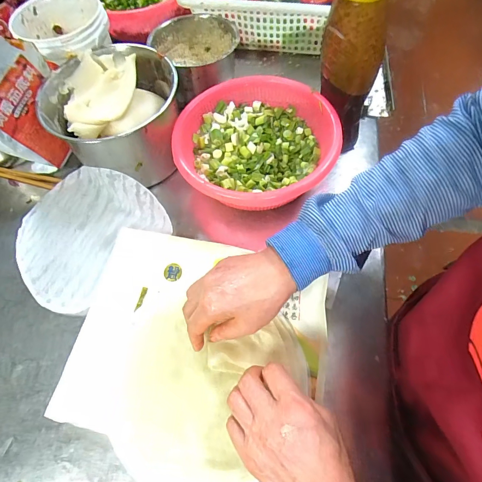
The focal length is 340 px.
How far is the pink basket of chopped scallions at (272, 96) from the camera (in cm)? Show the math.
Edges: (171, 142), (341, 142)
Actual size ≈ 23.0 cm
Apparent size = 341 − 171 = 170 px
Depth = focal length × actual size ÷ apparent size = 340 × 23.0 ÷ 170 = 46.0 cm
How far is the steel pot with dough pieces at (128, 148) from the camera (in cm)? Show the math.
Edges: (146, 45), (146, 187)
Actual size ≈ 19.8 cm
Apparent size = 187 − 45 = 142 px
Depth = focal length × actual size ÷ apparent size = 340 × 19.8 ÷ 142 = 47.4 cm
